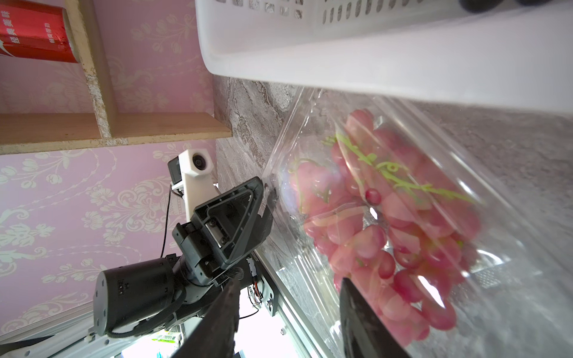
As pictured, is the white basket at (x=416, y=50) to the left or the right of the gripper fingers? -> right
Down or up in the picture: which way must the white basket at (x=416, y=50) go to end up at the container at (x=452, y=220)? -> down
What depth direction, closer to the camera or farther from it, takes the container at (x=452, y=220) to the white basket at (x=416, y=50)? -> closer
